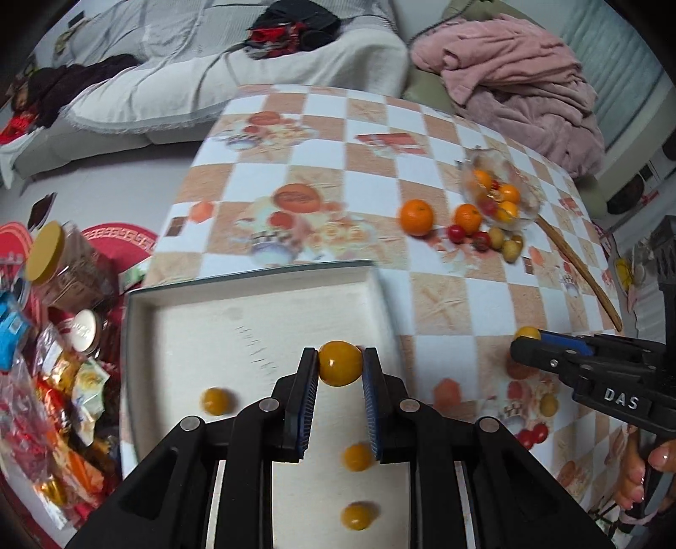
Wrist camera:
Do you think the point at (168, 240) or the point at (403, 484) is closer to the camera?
the point at (403, 484)
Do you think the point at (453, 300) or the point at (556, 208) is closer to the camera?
the point at (453, 300)
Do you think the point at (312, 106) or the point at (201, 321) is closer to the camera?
the point at (201, 321)
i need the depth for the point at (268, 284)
0.205 metres
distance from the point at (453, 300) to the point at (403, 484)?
0.182 metres
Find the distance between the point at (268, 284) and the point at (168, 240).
0.128 metres
